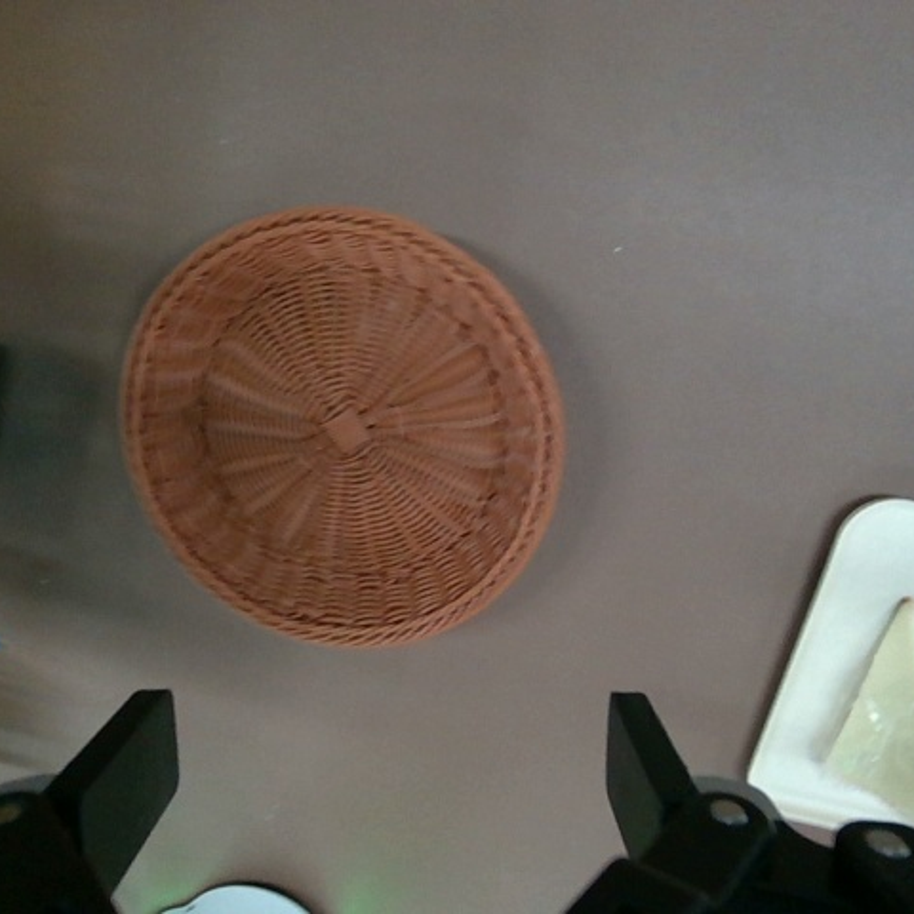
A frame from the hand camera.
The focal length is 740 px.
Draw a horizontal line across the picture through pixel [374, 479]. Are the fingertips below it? Yes.
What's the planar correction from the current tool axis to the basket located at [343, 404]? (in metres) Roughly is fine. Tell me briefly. Shift 0.06 m left and 0.04 m up.
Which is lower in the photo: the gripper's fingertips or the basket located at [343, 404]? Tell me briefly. In the photo, the gripper's fingertips appear lower than the basket located at [343, 404].
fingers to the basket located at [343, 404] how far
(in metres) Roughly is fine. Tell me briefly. Distance is 0.37 m.
